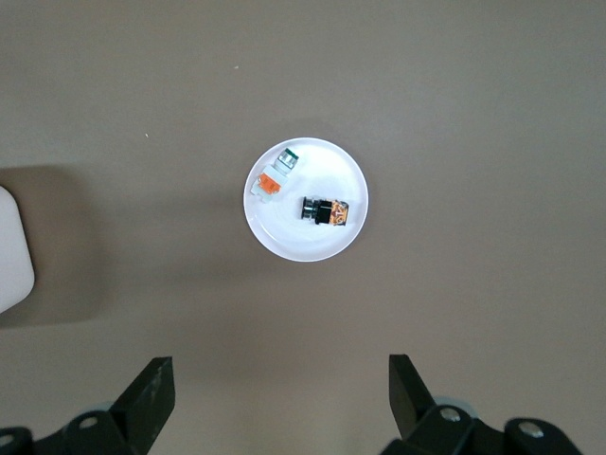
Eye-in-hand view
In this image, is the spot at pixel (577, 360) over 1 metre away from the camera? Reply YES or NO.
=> NO
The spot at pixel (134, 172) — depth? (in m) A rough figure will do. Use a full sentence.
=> The photo places the spot at pixel (134, 172) at a depth of 0.56 metres.
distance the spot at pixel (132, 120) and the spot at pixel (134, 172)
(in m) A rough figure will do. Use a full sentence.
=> Between the spot at pixel (132, 120) and the spot at pixel (134, 172), the distance is 0.08 metres.
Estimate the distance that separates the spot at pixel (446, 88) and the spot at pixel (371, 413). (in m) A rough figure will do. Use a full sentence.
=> The real-world distance between the spot at pixel (446, 88) and the spot at pixel (371, 413) is approximately 0.54 metres.
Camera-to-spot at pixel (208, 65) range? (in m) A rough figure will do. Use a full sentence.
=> The camera is separated from the spot at pixel (208, 65) by 0.53 metres.
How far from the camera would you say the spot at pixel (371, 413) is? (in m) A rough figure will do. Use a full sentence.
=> The depth of the spot at pixel (371, 413) is 0.63 metres.
